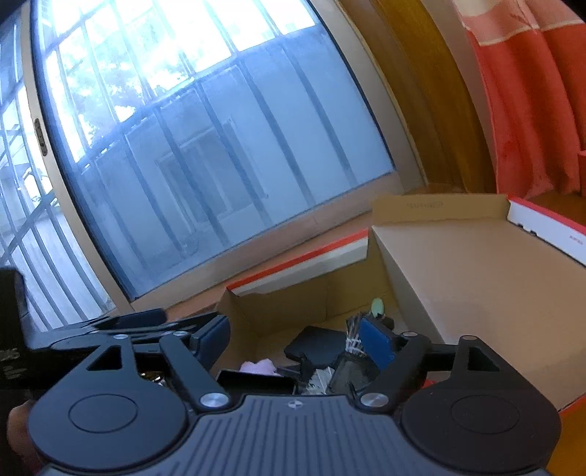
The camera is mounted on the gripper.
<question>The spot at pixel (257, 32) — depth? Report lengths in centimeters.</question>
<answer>41.5 centimeters</answer>
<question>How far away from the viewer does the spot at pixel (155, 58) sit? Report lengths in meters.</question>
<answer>0.413 meters</answer>
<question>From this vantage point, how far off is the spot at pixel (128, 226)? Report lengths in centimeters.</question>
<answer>52.2 centimeters</answer>
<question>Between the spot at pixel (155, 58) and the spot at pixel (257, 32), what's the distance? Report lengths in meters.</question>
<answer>0.226 meters</answer>
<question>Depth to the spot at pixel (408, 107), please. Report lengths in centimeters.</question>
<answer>42.8 centimeters</answer>
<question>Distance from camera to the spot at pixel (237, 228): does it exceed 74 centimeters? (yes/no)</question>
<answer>No</answer>
